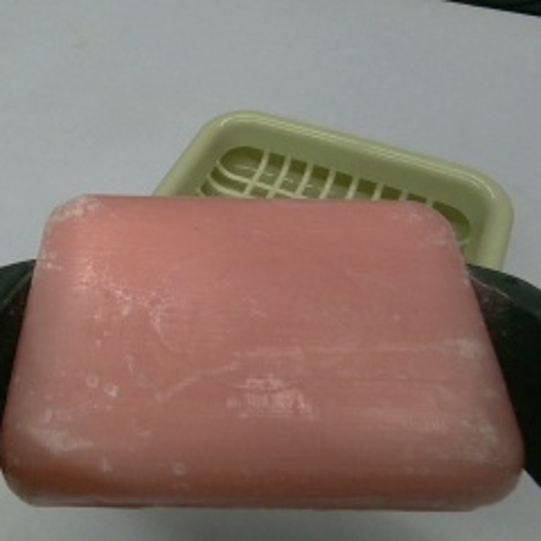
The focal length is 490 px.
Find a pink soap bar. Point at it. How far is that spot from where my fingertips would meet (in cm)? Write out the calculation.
Where the fingertips would meet: pixel (240, 298), depth ≈ 11.2 cm
Pink soap bar: pixel (258, 366), depth ≈ 7.1 cm
Forward = object depth − fingertip depth = 7.1 − 11.2 = -4.1 cm
Right of the fingertips ≈ -0.1 cm
Down from the fingertips ≈ 0.7 cm
Straight-line distance = √(forward² + right² + down²) = √((-4.1)² + (-0.1)² + 0.7²) = 4.2 cm
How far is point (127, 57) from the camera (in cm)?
29.5
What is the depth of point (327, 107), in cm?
25.5
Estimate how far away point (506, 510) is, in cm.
14.7
